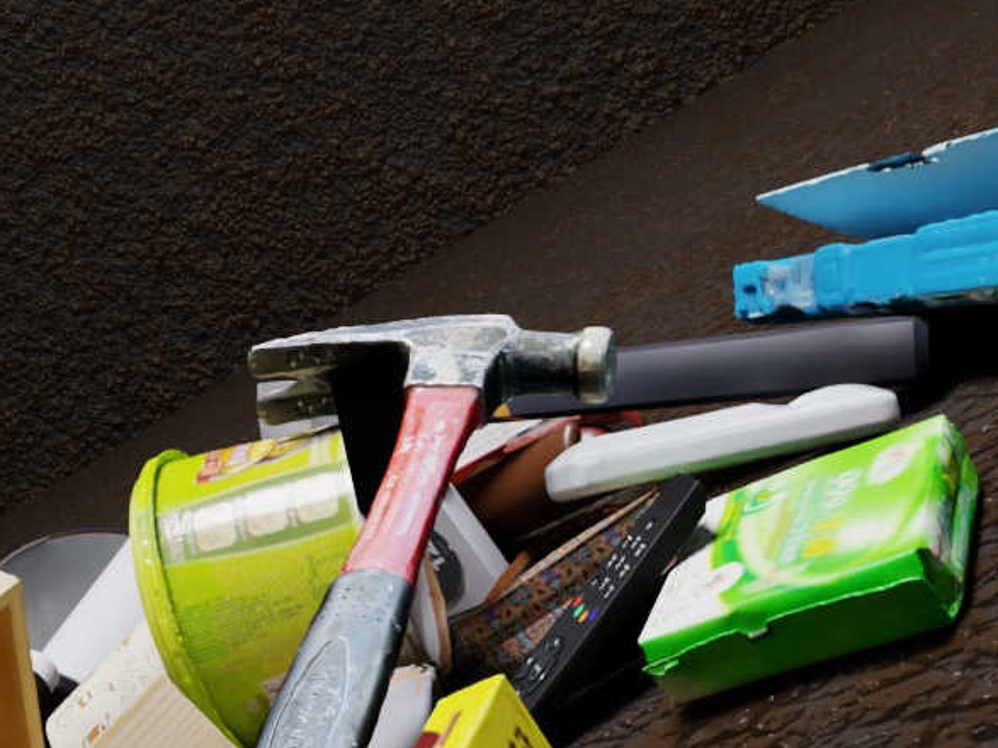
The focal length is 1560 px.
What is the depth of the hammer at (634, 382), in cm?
70.5
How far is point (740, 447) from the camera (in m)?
0.596
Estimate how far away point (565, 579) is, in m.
0.634
